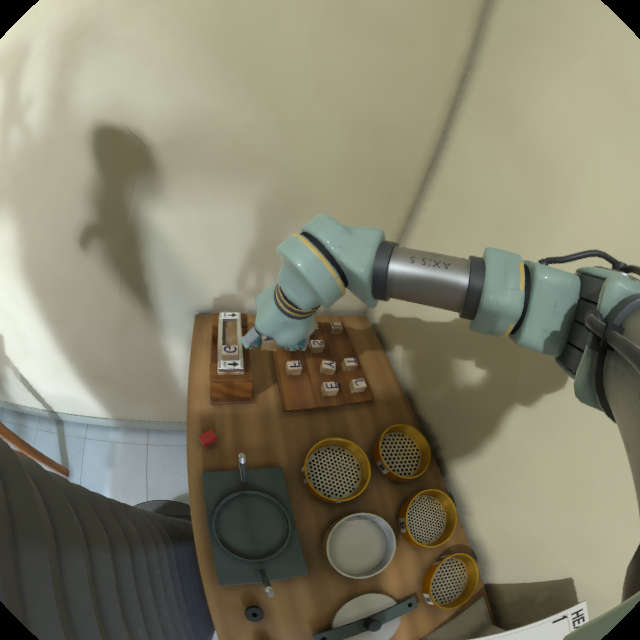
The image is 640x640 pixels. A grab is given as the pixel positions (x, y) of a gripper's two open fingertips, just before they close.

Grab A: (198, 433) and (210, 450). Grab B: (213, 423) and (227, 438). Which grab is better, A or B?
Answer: A

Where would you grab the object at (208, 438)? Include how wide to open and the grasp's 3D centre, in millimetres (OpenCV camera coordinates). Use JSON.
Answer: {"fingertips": [[203, 429], [214, 448]], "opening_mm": 42, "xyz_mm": [-203, 217, 402]}

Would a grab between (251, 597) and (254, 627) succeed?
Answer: Yes

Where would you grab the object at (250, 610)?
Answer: [[237, 611], [270, 612]]

